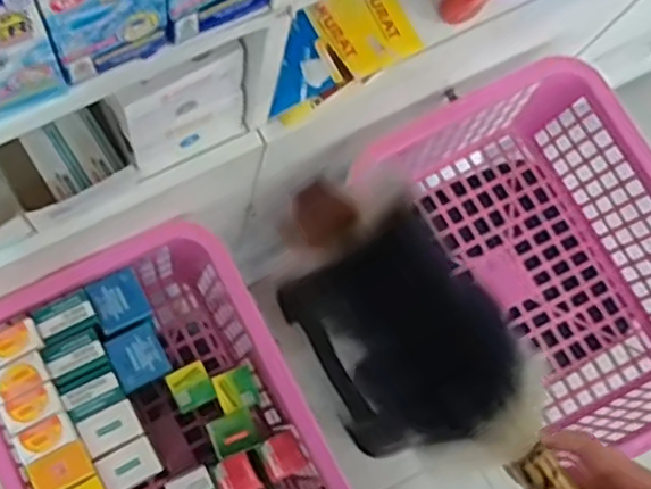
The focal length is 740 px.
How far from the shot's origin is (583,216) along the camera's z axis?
0.99 metres

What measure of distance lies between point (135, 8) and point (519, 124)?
0.67 m

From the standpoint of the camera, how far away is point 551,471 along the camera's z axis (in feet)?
1.56

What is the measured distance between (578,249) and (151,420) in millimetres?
574

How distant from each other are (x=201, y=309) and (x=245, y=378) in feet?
0.51

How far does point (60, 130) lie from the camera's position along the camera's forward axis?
0.67 metres

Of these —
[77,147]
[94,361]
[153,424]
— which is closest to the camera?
[77,147]

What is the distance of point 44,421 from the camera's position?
27.57 inches

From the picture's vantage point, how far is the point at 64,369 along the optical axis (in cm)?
72.9

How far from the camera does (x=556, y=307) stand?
3.181ft

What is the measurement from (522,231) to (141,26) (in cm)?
65.1

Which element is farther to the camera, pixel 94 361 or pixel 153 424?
pixel 153 424

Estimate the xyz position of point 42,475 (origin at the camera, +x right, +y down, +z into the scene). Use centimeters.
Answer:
(-28.0, 23.0, 68.4)

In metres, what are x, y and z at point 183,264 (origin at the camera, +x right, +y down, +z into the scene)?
(-0.179, 0.025, 0.899)

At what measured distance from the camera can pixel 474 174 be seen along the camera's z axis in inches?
39.00

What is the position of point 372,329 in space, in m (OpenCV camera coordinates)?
(0.025, 0.051, 0.450)

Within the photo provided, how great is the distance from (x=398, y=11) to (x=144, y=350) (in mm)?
428

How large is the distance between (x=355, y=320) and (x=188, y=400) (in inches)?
14.81

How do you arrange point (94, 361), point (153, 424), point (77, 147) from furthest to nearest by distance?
point (153, 424), point (94, 361), point (77, 147)

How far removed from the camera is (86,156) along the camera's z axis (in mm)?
668

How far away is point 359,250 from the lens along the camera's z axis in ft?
1.43
